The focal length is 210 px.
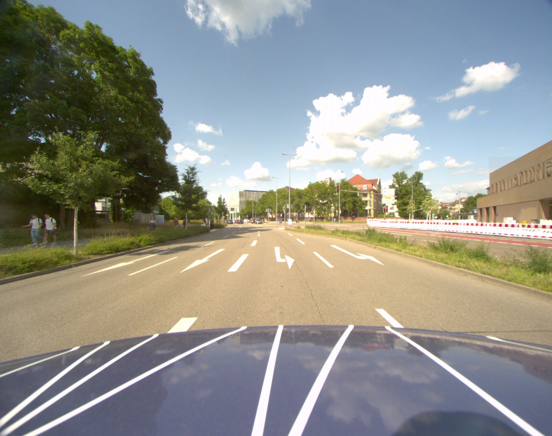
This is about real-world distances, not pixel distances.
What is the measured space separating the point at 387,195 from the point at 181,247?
30.5 m

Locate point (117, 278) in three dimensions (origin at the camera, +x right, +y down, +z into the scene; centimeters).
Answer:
(-488, 186, 652)

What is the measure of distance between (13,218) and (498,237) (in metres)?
45.3

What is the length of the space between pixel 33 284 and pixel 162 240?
792 centimetres

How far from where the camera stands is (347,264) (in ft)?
24.0

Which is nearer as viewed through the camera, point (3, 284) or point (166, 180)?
point (3, 284)

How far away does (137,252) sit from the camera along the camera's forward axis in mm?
11257

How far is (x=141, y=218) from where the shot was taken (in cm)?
3249

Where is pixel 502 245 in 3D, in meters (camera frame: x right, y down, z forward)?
(12.82, 1.56, 11.36)

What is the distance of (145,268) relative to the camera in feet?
25.4

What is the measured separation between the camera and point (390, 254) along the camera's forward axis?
8.35m

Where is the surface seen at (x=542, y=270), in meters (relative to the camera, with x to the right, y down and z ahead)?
(6.45, 1.28, 4.81)

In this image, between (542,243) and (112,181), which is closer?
(112,181)

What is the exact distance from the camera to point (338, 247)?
439 inches

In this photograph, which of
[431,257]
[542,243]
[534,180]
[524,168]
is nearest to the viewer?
[431,257]

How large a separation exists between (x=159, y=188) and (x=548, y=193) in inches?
1450

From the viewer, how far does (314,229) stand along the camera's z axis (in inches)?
877

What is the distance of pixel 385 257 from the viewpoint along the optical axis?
8.36m

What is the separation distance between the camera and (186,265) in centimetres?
809

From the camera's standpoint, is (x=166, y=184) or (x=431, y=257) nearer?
(x=431, y=257)

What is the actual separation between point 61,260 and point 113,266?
5.23 feet

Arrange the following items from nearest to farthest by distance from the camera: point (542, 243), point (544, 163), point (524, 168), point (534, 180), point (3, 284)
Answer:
point (3, 284) < point (542, 243) < point (544, 163) < point (534, 180) < point (524, 168)

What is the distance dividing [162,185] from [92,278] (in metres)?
18.3
